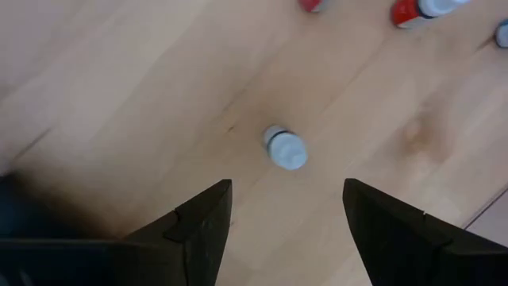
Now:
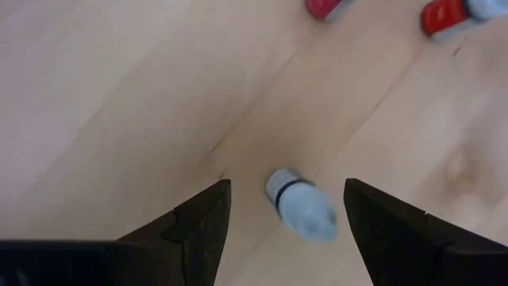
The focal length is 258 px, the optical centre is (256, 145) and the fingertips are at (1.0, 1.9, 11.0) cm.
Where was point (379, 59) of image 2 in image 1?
[355, 44]
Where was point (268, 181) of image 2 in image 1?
[265, 133]
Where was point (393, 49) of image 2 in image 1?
[366, 36]
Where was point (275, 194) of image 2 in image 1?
[268, 140]
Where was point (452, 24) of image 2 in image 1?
[410, 18]
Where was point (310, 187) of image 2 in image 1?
[294, 137]
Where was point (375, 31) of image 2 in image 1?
[352, 21]
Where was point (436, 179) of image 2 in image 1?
[396, 141]
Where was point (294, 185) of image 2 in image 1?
[282, 134]
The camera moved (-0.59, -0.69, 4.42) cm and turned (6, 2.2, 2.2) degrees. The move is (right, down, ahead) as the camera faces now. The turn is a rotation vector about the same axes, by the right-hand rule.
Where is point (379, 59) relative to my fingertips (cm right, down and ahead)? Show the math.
In image 1: (355, 44)
Lens distortion: small
With the camera's turn undone = (355, 44) rotated by (-6, -2.2, -2.2) degrees = (337, 72)
Disparity in x = 337 - 379 = -42 px
Pixels from centre = 337 - 256 = 81 px
Depth = (focal length × move right - pixels from centre × move ahead) / disparity = (258 × (-0.59) - 81 × 4.42) / (-42) = (-152.22 - 358.02) / (-42) = -510.24 / (-42) = 12.1 cm
Right of the camera = (x - centre x) × depth / focal length = (379 - 256) × 12.1 / 258 = 5.8 cm
Down from the camera = (y - centre y) × depth / focal length = (59 - 145) × 12.1 / 258 = -4.0 cm
Offset = (right, down, depth) - fingertips = (5.8, -4.0, 12.1) - (1.0, 1.9, 11.0) = (4.8, -5.9, 1.1) cm
Would the fingertips close on that exact spot? no
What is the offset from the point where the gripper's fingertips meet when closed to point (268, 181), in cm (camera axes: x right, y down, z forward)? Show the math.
In image 1: (265, 133)
Lens distortion: small
With the camera's turn undone = (265, 133) rotated by (-6, -2.2, -2.2) degrees = (255, 160)
Disparity in y = 160 - 181 = -21 px
Pixels from centre = 160 - 145 = 15 px
Depth = (focal length × move down - pixels from centre × move ahead) / disparity = (258 × (-0.69) - 15 × 4.42) / (-21) = (-178.02 - 66.3) / (-21) = -244.32 / (-21) = 11.6 cm
Right of the camera = (x - centre x) × depth / focal length = (268 - 256) × 11.6 / 258 = 0.5 cm
Down from the camera = (y - centre y) × depth / focal length = (181 - 145) × 11.6 / 258 = 1.6 cm
Offset = (right, down, depth) - fingertips = (0.5, 1.6, 11.6) - (1.0, 1.9, 11.0) = (-0.5, -0.3, 0.6) cm
Would the fingertips close on that exact spot? maybe
